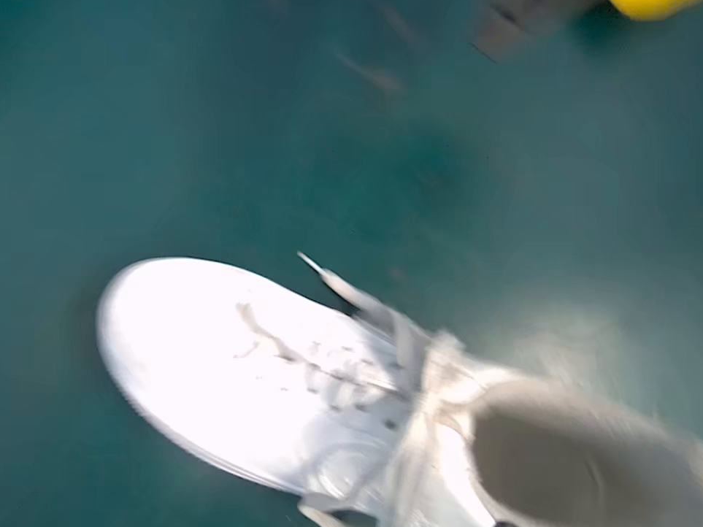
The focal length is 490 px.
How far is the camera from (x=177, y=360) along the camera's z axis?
0.241 metres

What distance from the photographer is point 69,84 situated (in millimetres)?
328

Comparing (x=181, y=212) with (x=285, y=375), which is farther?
(x=181, y=212)

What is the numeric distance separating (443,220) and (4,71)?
0.339 meters

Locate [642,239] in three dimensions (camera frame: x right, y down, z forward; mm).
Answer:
(179, -16, 370)

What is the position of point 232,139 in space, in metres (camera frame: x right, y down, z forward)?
(-0.086, -0.082, 0.339)

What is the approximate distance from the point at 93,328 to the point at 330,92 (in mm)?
227

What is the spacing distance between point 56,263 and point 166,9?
0.205m

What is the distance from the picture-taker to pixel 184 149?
0.330 metres

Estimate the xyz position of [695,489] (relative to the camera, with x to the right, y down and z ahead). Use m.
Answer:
(0.120, 0.076, 0.216)

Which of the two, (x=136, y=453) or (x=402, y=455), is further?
(x=136, y=453)

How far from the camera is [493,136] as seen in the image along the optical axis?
37.4 centimetres

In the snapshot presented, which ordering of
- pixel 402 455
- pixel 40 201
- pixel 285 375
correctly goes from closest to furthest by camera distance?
pixel 402 455 → pixel 285 375 → pixel 40 201

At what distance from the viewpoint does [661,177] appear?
0.386m

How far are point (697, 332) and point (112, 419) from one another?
361 mm

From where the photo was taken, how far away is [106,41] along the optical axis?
342 millimetres

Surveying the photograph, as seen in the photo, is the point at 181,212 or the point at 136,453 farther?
the point at 181,212

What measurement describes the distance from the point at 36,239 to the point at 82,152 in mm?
67

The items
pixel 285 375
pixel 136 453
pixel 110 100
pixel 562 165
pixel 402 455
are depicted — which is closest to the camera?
pixel 402 455

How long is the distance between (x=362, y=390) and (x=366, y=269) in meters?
0.109

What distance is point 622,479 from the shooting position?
9.65 inches

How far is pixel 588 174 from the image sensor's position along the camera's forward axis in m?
0.377

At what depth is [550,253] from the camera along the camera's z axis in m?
0.356
